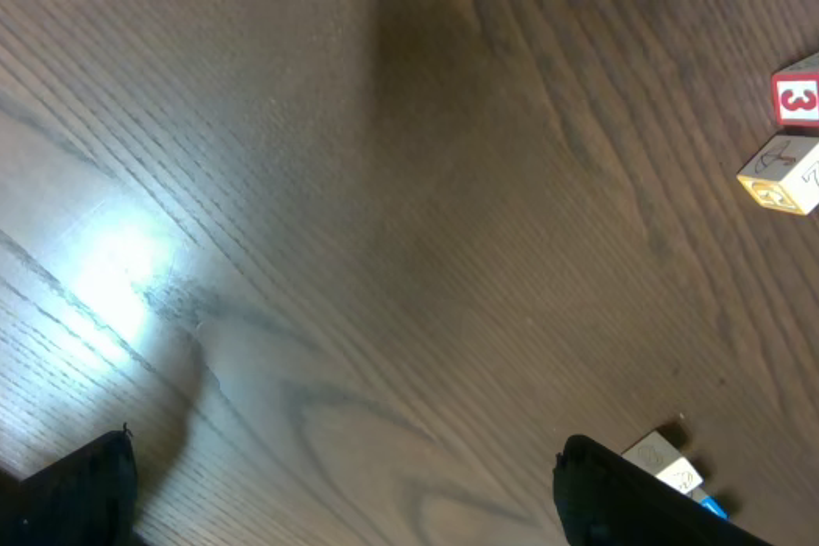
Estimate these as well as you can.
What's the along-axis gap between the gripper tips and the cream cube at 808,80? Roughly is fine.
The cream cube at 808,80: 0.21m.

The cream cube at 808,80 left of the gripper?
no

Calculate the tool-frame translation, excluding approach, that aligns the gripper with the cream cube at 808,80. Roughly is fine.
It's 0.24m to the right and 0.05m up.

